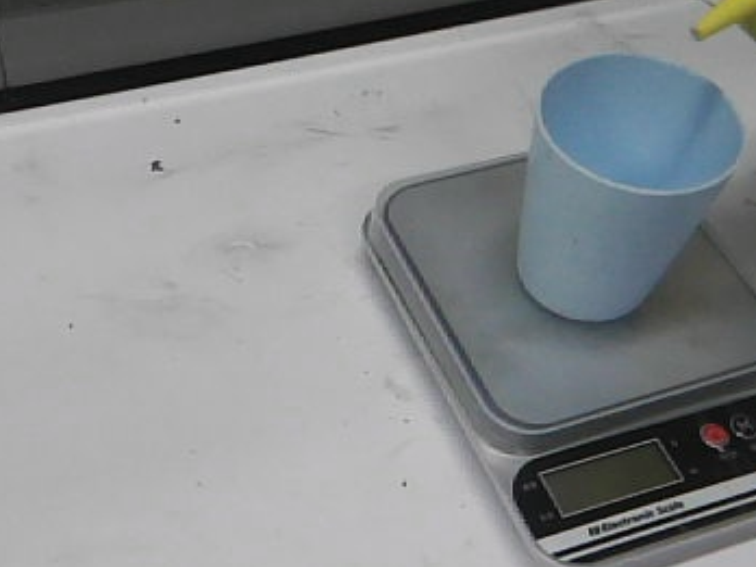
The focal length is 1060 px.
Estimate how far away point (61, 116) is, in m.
0.547
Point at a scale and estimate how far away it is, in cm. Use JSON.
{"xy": [657, 437], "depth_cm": 42.9}
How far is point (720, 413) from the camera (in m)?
0.438
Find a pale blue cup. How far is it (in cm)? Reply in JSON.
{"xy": [637, 135], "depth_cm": 42.2}
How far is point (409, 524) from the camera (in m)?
0.423
